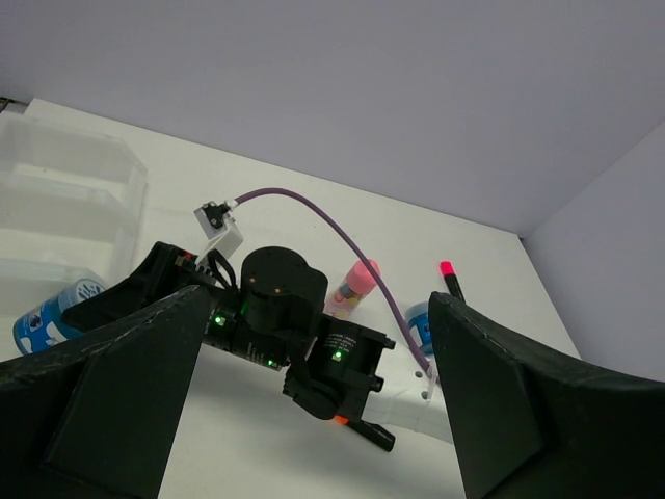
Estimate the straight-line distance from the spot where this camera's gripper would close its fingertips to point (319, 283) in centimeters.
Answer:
18.3

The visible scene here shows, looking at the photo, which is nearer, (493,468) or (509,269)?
(493,468)

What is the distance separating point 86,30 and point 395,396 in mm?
651

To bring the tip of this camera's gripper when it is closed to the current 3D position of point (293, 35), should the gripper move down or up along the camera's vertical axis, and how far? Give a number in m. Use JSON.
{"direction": "up", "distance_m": 0.351}

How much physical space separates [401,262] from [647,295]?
0.505m

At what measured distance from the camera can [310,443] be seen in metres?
0.509

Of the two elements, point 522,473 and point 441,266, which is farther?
point 441,266

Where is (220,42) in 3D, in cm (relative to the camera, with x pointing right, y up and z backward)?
(-17.1, 32.3, -61.9)

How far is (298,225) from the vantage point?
0.746 m

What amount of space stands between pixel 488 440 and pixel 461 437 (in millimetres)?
21

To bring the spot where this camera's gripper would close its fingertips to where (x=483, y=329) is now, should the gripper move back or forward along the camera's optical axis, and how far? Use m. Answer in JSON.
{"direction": "back", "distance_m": 0.047}

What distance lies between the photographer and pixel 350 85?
700 millimetres

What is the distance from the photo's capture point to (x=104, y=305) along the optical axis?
1.177ft

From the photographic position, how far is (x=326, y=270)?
0.707 metres

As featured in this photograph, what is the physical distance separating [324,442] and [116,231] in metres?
0.387

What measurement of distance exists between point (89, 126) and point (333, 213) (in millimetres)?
447

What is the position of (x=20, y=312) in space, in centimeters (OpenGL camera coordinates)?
(-34.8, -6.6, -44.9)

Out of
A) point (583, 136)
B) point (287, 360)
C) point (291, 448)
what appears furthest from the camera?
point (583, 136)

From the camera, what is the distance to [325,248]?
0.739 meters

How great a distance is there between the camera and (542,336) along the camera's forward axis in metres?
0.859

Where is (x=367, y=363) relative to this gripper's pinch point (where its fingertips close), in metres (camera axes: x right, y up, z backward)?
(0.037, -0.081, -0.214)

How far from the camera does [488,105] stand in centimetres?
76.2

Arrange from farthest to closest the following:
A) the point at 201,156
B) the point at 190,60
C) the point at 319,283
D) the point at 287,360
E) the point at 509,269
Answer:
1. the point at 509,269
2. the point at 201,156
3. the point at 190,60
4. the point at 287,360
5. the point at 319,283

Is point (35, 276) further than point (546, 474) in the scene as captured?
Yes

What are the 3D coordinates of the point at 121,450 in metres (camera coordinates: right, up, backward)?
(-0.049, -0.045, -0.093)

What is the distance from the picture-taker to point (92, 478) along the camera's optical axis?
3.28 inches

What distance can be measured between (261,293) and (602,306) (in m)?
0.879
